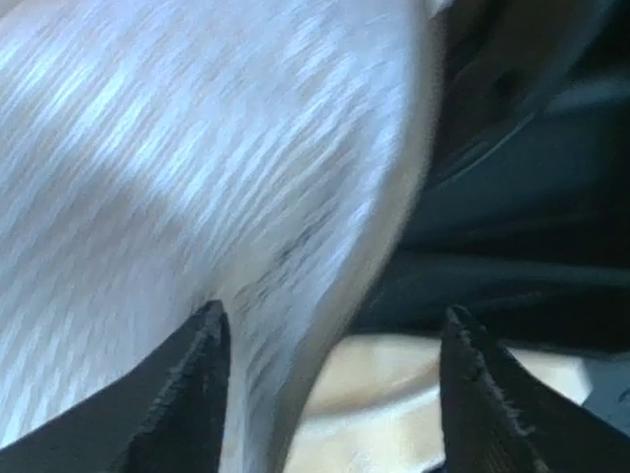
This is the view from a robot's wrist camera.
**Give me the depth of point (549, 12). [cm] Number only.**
12.9

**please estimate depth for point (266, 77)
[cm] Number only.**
14.7

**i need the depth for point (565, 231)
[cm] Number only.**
15.7

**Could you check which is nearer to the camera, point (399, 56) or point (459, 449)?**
point (459, 449)

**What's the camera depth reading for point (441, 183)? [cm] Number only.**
14.8

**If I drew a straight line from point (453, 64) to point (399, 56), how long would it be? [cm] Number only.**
1.2

